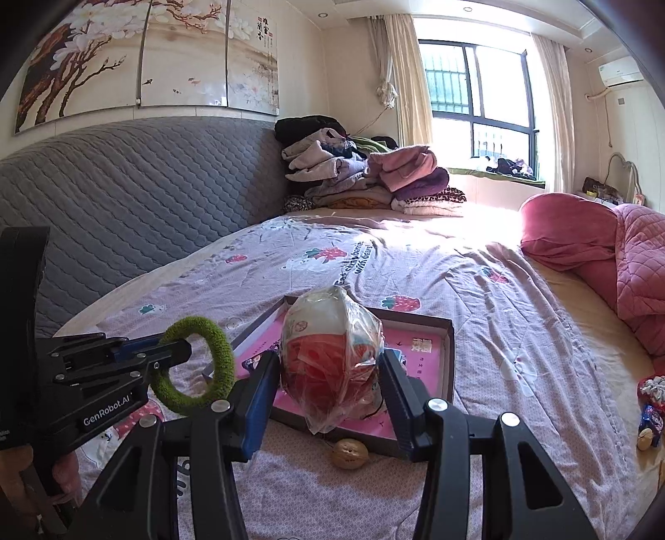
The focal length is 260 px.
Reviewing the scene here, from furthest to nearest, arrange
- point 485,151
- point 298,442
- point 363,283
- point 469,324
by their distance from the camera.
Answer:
1. point 485,151
2. point 363,283
3. point 469,324
4. point 298,442

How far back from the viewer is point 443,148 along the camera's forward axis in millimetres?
2639

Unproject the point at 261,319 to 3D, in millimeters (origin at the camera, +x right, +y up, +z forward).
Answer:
(-114, -48, 414)

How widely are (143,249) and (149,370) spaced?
29.89 inches

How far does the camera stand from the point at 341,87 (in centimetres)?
215.6

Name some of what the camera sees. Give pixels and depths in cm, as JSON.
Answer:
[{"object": "walnut", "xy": [349, 454], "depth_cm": 20.0}]

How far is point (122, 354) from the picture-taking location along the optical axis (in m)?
0.133

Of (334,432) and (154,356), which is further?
(334,432)

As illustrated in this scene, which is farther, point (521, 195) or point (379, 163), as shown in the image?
point (521, 195)

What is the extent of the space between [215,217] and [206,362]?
0.791m

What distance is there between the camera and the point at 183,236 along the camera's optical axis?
820 millimetres

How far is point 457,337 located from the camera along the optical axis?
14.51 inches

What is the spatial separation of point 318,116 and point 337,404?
162.9 cm

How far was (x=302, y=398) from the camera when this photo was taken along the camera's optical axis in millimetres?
99

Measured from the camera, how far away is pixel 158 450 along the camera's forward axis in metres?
0.051

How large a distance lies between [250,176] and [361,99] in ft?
6.396

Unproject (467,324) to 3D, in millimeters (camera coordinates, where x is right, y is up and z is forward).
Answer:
(239, -59, 395)

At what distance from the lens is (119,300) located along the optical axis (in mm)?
503
